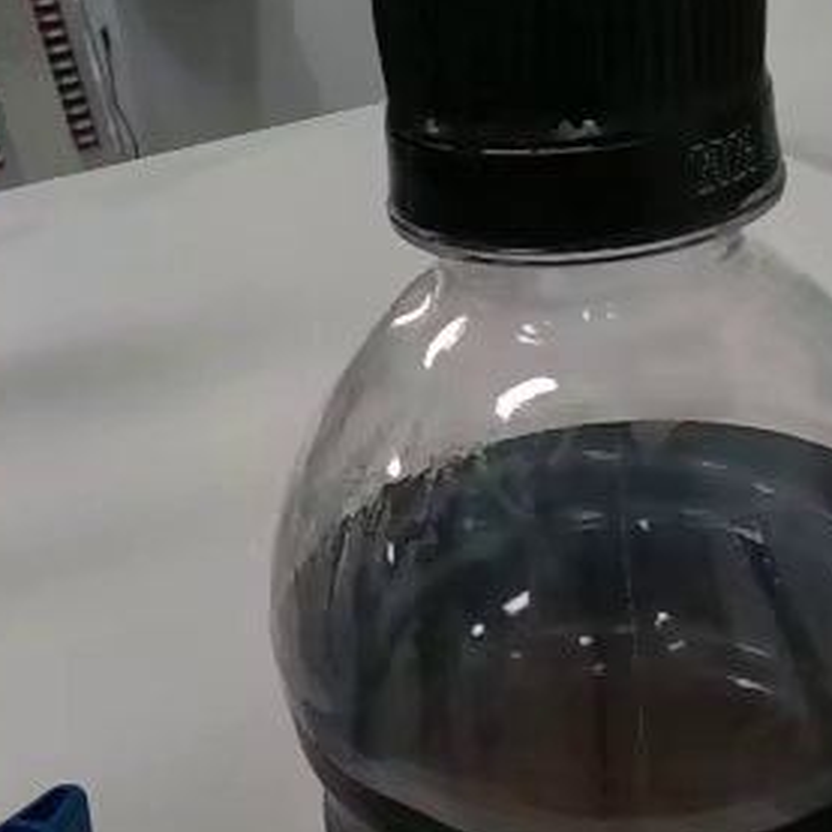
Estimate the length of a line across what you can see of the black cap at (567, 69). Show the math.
True size ≈ 2.8 cm
Edge pixels: (389, 86), (763, 52)
Apparent size = √((763 − 389)² + (86 − 52)²) = 376 px
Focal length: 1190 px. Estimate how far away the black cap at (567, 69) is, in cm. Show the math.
Distance from the camera = focal length × true size / apparent size = 1190 × 2.8 / 376 = 8.9 cm
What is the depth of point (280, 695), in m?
0.29
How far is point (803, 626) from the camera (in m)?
0.10
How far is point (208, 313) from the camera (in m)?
0.51
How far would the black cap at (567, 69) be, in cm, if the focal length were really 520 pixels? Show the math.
Distance from the camera = focal length × true size / apparent size = 520 × 2.8 / 376 = 3.9 cm
